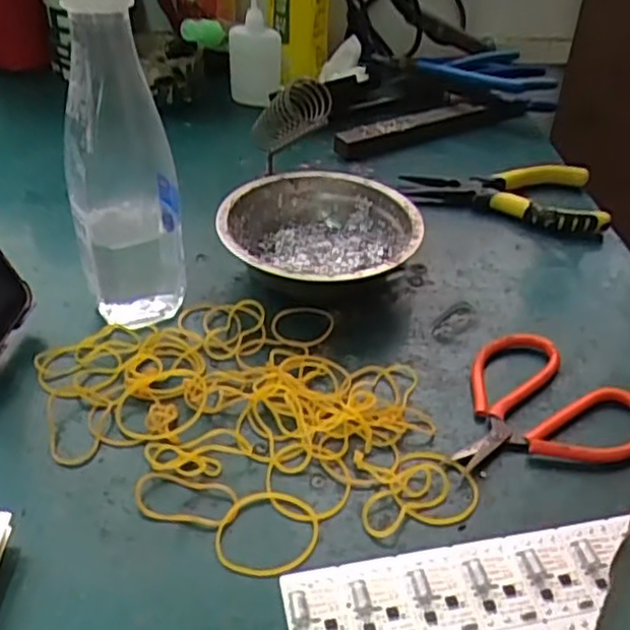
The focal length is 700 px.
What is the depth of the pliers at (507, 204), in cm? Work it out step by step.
Edges: (399, 190), (609, 213)
Actual span parallel to the image plane ≈ 15.8 cm
Span in pixels = √((609 - 399)² + (213 - 190)²) = 211 px
Depth = focal length · actual span / span in pixels = 700 · 15.8 / 211 = 52.4 cm
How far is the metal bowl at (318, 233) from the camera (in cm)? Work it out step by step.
Edges: (214, 225), (424, 225)
Actual span parallel to the image plane ≈ 13.8 cm
Span in pixels = 424 - 214 = 210 px
Depth = focal length · actual span / span in pixels = 700 · 13.8 / 210 = 46.0 cm
